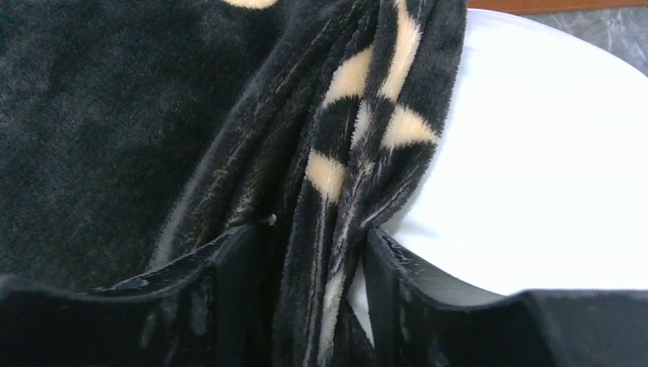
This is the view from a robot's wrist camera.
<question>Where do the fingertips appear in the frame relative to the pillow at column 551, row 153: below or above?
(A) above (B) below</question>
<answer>B</answer>
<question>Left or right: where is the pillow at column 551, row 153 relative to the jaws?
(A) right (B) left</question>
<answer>A</answer>
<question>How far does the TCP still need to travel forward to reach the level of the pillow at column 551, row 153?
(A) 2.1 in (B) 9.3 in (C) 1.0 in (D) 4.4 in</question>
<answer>C</answer>
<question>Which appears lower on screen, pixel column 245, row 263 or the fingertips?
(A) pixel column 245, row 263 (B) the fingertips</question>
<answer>A</answer>
